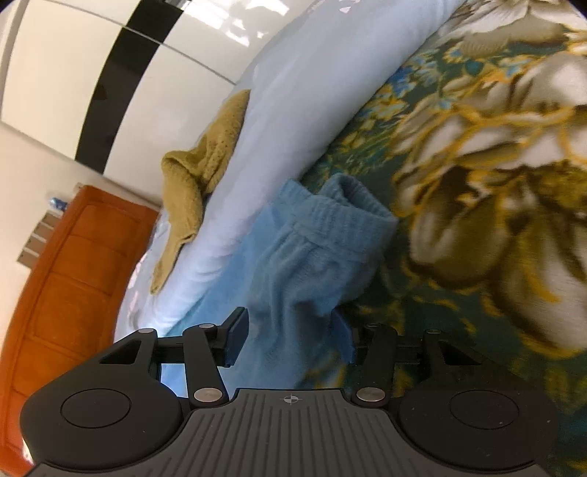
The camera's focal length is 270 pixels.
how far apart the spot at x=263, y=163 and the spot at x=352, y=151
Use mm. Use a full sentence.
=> As the crow flies, the spot at x=263, y=163 to the spot at x=352, y=151 is 88 millimetres.
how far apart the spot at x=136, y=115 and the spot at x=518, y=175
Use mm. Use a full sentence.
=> As the crow flies, the spot at x=136, y=115 to the spot at x=518, y=175 is 1861 millimetres.
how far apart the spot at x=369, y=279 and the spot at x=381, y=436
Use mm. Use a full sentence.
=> As the crow flies, the spot at x=369, y=279 to the spot at x=381, y=436 is 95 millimetres.
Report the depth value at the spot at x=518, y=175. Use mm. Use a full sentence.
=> The photo places the spot at x=518, y=175 at a depth of 92 millimetres.
